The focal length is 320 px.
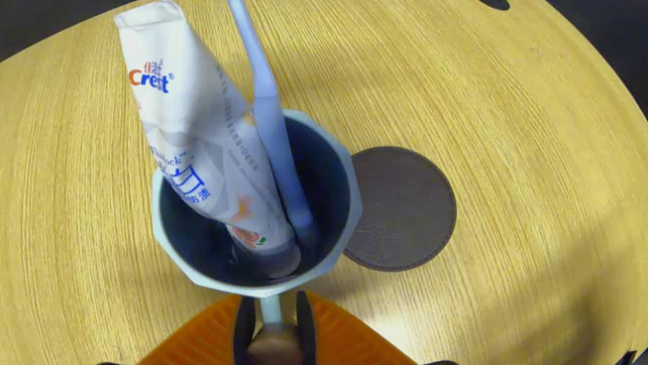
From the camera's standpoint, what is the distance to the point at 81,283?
7.51 inches

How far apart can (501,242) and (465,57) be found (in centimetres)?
21.6

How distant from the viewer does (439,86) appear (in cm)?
27.7

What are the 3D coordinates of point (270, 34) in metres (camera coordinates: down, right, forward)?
(-0.174, -0.051, 0.292)

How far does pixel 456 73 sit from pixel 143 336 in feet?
1.253

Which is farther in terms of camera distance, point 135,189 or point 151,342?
point 135,189

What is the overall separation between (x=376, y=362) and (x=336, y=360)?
1.2cm

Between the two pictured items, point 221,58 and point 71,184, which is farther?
point 221,58

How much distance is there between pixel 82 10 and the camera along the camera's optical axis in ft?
0.771

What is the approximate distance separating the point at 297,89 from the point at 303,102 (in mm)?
17

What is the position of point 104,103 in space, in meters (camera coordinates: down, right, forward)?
(-0.088, -0.220, 0.255)

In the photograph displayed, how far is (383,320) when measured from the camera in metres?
0.201

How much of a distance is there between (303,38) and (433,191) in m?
0.210

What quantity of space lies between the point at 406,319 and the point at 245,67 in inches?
11.08

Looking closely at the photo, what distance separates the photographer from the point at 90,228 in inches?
8.24

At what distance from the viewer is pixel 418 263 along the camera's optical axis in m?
0.217

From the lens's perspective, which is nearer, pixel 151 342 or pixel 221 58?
pixel 151 342

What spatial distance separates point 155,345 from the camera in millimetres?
181

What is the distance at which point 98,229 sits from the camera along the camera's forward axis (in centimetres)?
21.0

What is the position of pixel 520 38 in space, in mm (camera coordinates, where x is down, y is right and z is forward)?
(-201, 271, 318)

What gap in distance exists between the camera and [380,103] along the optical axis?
265 millimetres
